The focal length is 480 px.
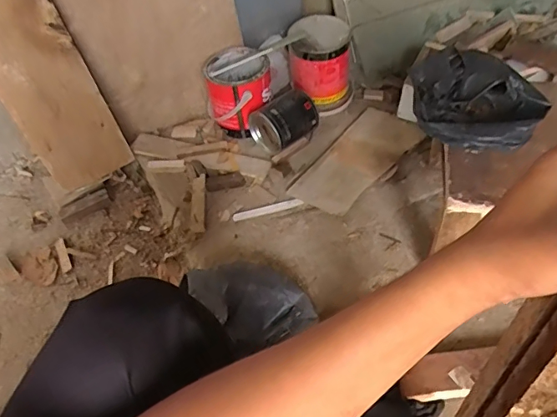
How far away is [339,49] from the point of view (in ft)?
3.621

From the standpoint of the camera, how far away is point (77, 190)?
1097 millimetres

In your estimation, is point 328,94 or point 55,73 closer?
point 55,73

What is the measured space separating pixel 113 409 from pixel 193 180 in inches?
30.32

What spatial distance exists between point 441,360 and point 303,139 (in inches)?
22.86

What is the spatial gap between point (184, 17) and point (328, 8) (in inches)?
14.82

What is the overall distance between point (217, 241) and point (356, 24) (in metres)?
0.674

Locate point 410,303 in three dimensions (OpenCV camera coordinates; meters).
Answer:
(0.076, 0.055, 0.274)

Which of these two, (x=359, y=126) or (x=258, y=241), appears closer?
(x=258, y=241)

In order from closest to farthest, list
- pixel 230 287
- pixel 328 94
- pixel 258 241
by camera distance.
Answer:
pixel 230 287, pixel 258 241, pixel 328 94

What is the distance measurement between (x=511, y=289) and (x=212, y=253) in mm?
730

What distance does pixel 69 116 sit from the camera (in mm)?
1060

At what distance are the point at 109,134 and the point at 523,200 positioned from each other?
3.225ft

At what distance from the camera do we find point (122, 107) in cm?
113.1

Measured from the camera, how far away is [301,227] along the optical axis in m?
0.960

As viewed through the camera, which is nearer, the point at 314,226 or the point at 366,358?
the point at 366,358

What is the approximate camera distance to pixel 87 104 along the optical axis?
1039mm

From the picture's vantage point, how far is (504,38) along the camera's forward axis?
1290mm

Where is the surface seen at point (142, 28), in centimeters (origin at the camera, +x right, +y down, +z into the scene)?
(-31.1, -41.1, 109.4)

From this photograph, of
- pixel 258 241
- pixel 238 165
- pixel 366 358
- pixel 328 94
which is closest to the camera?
pixel 366 358

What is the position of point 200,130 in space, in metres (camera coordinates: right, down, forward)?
(-0.193, -0.193, 1.188)

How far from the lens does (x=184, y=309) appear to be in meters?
0.339

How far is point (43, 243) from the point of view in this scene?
105.0 centimetres
